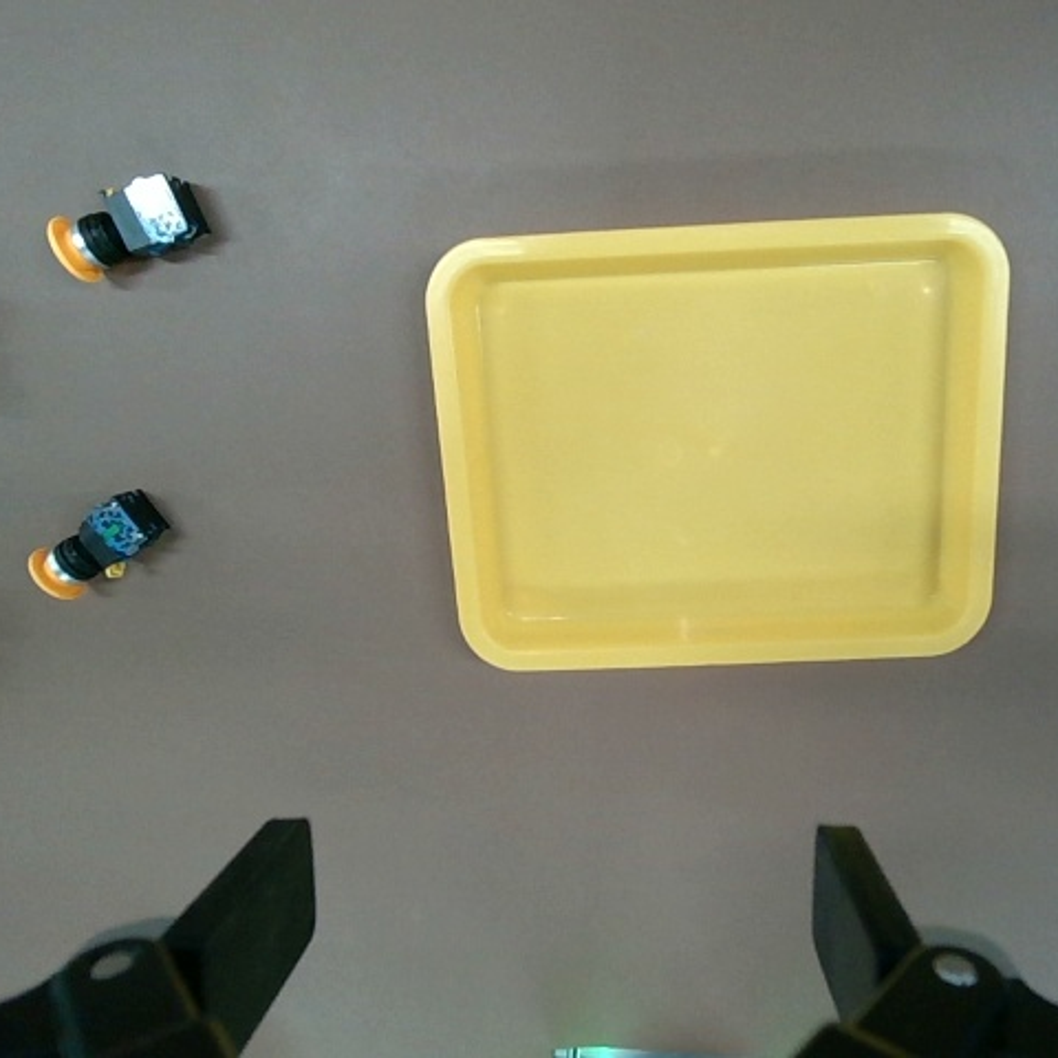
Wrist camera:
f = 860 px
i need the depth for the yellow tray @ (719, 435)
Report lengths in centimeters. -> 53.3 centimeters.
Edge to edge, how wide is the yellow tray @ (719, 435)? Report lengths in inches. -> 13.0 inches.
